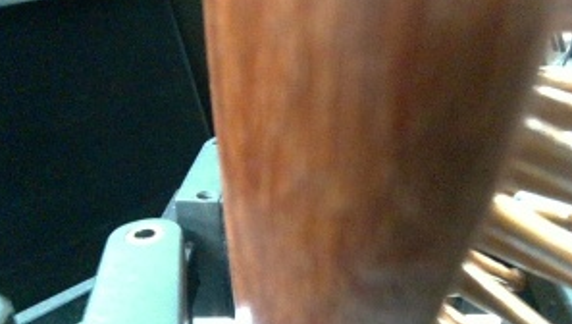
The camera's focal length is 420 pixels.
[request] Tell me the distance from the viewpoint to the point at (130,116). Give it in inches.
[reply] Approx. 47.6 in.
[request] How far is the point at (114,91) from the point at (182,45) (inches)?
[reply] Approx. 9.5 in.
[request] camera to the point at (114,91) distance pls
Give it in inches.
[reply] Approx. 46.0 in.
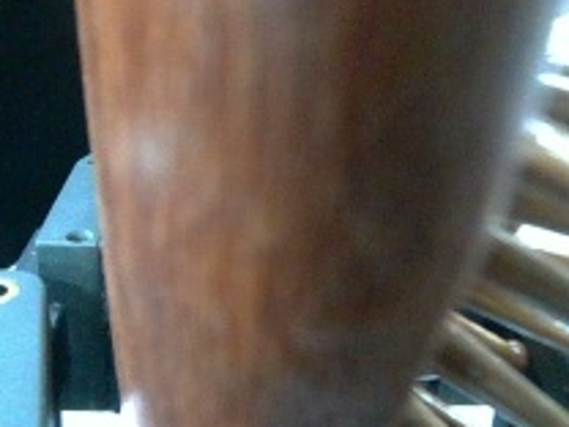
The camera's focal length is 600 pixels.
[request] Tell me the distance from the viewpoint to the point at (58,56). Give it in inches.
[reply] Approx. 44.9 in.
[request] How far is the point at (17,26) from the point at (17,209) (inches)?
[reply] Approx. 14.5 in.
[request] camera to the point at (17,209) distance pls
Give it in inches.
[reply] Approx. 46.3 in.
